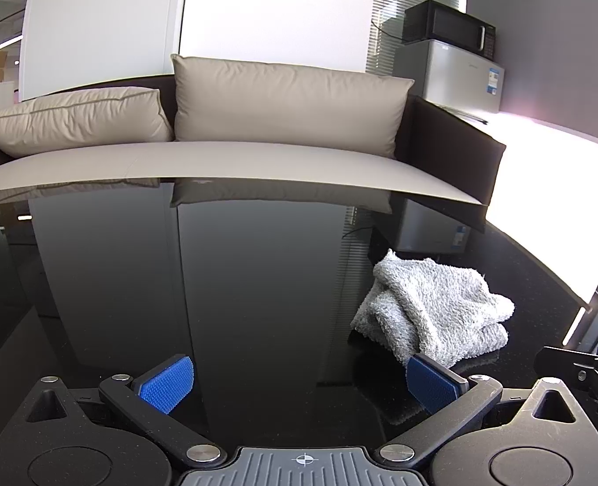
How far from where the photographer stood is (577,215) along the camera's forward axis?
38.94 inches

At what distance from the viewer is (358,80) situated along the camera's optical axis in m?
1.238

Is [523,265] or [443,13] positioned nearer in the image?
[523,265]

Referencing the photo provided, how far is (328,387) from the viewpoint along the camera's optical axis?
0.189m

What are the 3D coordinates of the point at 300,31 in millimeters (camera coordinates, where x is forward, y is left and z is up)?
(1474, -4, 1120)

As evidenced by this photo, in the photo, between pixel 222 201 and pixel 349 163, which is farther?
pixel 349 163

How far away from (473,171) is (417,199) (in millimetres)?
509

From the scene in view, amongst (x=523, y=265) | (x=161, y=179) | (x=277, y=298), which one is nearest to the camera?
(x=277, y=298)

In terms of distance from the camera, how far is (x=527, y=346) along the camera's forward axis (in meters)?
0.239

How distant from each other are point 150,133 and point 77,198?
0.812 meters

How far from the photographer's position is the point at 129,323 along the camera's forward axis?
220 millimetres

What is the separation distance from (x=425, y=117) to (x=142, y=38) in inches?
56.38

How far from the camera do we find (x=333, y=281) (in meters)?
0.303

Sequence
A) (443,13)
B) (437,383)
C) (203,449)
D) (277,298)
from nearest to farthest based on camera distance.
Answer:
(203,449) < (437,383) < (277,298) < (443,13)

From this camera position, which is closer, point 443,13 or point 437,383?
point 437,383

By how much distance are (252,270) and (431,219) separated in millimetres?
332

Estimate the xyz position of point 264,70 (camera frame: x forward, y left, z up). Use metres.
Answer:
(1.190, 0.137, 0.698)

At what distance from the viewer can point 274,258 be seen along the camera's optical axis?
13.03 inches

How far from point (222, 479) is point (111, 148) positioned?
129.3cm

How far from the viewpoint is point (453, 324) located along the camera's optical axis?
0.682 ft

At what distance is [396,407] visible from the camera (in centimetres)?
17.6

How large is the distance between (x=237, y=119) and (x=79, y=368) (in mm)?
1189

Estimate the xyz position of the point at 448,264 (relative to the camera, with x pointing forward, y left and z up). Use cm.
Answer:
(37.0, -18.1, -2.3)
